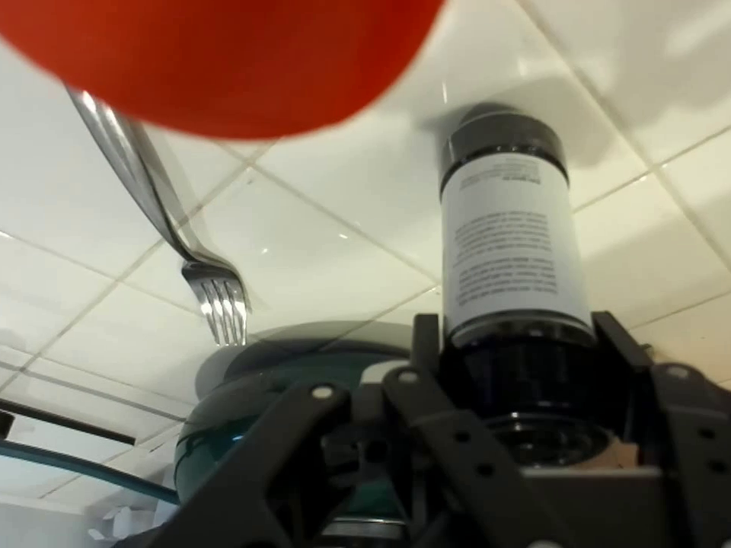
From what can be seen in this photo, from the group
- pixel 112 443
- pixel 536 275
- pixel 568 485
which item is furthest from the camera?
pixel 112 443

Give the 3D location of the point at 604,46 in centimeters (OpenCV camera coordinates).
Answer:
(7.6, -7.2, 17.3)

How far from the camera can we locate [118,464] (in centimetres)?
51.2

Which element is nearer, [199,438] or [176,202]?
[176,202]

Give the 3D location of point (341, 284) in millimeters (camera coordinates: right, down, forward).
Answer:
(-12, 5, 284)

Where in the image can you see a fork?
(216, 293)

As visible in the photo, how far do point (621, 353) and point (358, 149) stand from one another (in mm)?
123

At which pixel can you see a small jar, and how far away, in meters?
[513,236], 0.158 meters

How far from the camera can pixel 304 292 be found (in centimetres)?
29.2

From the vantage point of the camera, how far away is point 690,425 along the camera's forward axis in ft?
0.308

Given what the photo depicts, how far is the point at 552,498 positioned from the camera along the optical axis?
8.7cm

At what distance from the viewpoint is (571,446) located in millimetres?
139

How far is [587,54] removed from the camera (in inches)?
6.88

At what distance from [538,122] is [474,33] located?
37mm

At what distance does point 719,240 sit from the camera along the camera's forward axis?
0.801ft

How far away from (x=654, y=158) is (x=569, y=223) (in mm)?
67

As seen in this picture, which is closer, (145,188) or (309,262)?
(145,188)

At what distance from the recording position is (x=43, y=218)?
0.254 meters

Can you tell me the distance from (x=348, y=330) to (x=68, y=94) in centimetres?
17.8
